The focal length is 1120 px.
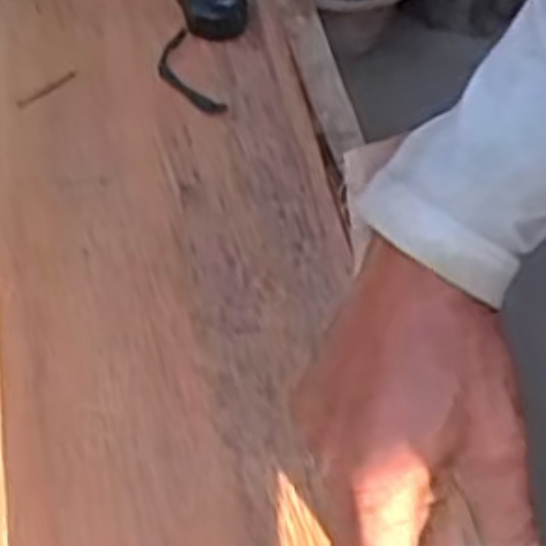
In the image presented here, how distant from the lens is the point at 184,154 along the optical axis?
3.088 ft

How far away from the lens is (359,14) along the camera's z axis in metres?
1.80

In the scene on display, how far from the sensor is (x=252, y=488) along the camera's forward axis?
74.0 cm

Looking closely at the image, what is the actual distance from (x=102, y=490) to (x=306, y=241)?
0.27 metres

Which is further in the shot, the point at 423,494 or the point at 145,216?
the point at 145,216

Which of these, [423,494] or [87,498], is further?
[87,498]

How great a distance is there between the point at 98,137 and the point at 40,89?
8.8cm

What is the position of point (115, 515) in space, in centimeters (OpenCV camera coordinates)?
(-10.1, 15.4, 71.4)

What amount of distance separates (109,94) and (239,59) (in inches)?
4.97

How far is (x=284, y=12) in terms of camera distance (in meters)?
1.01

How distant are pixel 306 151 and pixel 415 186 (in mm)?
517

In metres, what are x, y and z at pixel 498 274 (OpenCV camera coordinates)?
(0.085, 0.000, 0.432)

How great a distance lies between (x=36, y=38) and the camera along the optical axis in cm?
101.5

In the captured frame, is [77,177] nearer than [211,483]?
No

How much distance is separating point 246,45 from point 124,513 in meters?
0.48

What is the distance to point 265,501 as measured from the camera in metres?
0.73

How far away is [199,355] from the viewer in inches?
31.52

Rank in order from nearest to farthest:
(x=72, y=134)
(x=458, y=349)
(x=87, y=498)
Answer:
(x=458, y=349), (x=87, y=498), (x=72, y=134)

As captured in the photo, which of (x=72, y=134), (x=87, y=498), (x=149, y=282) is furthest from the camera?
(x=72, y=134)

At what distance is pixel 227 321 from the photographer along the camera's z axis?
2.700ft

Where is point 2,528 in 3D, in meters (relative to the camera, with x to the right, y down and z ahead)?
(-0.171, 0.161, 0.703)

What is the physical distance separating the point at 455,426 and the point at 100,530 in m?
0.35

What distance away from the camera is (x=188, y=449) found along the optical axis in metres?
0.75
